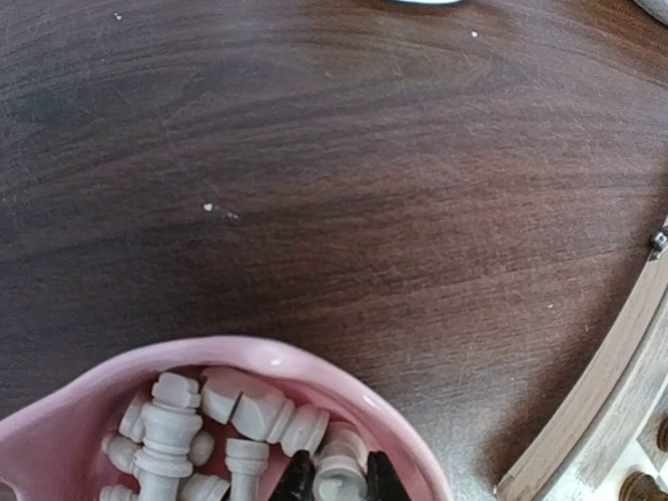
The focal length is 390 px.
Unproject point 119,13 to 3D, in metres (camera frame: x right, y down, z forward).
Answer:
(-0.101, -0.114, 0.141)

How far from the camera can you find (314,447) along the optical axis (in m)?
0.099

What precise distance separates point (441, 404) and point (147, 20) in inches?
7.99

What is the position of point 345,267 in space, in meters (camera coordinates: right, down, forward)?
(0.004, 0.006, 0.131)

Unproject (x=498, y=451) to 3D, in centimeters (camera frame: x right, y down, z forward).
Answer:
(6.4, 7.6, 12.5)

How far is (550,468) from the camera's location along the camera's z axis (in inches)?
4.23

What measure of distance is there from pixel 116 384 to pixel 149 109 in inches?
4.08

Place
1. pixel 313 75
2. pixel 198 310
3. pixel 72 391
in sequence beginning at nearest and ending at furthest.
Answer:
pixel 72 391 → pixel 198 310 → pixel 313 75

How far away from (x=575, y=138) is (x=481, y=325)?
104 mm

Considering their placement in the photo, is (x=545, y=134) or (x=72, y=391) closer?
(x=72, y=391)

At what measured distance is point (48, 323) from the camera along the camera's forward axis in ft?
0.378

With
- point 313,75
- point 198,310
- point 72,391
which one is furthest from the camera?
point 313,75

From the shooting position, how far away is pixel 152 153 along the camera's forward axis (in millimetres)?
131

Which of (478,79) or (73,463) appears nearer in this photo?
(73,463)

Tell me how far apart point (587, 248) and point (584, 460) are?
8.9 cm

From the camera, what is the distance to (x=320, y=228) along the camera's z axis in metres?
0.133

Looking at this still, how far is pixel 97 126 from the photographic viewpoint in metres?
0.130

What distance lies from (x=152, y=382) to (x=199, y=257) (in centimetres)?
4.6

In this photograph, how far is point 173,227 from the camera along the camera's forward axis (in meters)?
0.127

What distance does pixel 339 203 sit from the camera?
135 mm

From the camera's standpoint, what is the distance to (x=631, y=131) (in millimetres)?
163

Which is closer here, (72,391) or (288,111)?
(72,391)

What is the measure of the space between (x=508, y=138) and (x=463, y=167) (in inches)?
1.13
